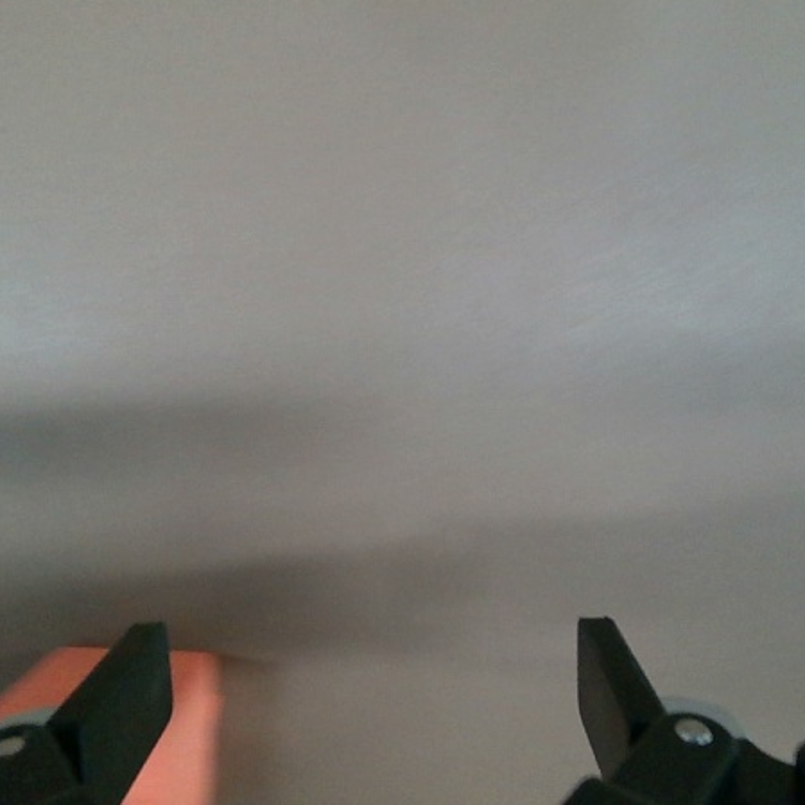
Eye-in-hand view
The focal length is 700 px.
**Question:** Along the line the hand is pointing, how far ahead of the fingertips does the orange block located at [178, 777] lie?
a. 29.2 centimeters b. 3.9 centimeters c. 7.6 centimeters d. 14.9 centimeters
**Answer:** c. 7.6 centimeters

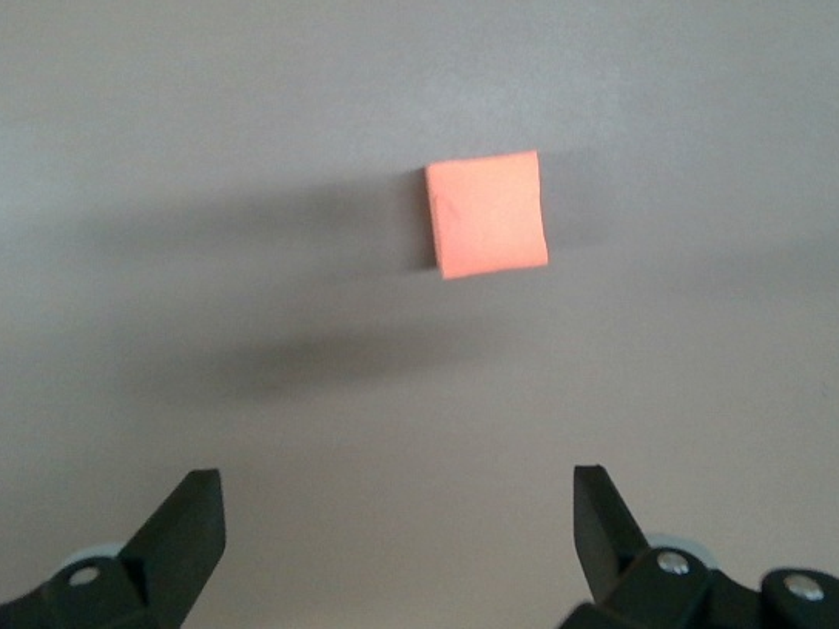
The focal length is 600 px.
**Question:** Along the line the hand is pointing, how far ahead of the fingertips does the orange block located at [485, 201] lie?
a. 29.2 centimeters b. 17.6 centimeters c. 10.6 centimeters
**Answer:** b. 17.6 centimeters

